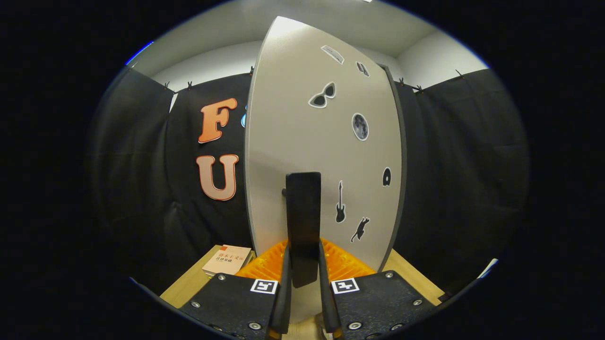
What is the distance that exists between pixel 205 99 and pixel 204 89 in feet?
0.46

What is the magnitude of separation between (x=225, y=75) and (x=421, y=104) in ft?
5.23

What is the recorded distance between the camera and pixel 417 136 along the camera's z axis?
859 mm

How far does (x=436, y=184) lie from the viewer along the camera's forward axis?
33.04 inches

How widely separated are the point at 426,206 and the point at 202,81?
2130mm

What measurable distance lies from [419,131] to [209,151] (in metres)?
1.41

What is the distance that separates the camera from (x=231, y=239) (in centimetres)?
80.3

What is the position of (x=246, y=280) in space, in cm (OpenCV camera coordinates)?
(-3.4, 6.8, 6.3)

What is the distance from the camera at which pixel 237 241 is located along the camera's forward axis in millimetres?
804

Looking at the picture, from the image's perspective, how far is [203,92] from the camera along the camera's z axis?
767mm

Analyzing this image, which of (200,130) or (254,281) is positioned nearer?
(254,281)

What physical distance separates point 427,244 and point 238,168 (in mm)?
1481

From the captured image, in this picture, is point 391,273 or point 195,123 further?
point 195,123

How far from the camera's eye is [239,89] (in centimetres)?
77.6

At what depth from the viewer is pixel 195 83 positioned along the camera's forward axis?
82.9 centimetres

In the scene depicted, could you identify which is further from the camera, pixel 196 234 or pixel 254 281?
pixel 196 234

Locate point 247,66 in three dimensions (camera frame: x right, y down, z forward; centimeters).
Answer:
(-48.0, -101.4, 86.9)

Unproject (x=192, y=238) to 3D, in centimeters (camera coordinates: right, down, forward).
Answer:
(-78.2, 48.9, 75.2)

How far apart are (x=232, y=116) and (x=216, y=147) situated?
23.0 cm

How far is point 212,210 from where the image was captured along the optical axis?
790 millimetres

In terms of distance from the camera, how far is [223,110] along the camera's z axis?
0.78m
